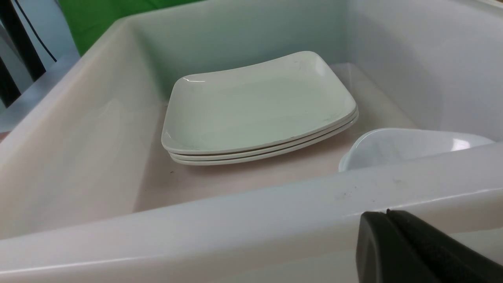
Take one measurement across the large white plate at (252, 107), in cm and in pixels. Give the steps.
Physical size: about 23.2 cm
Edges: (164, 124), (344, 86)
Size in pixels = sqrt((344 - 164)^2 + (124 - 86)^2) = 184 px
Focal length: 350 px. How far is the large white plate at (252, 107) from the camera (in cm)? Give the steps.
Distance = focal length * physical size / size in pixels = 350 * 23.2 / 184 = 44.1 cm
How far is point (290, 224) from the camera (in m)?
0.14
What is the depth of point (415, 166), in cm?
15.2
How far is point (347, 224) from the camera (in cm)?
13.8
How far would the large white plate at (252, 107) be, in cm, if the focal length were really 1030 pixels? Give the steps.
Distance = focal length * physical size / size in pixels = 1030 * 23.2 / 184 = 129.9 cm
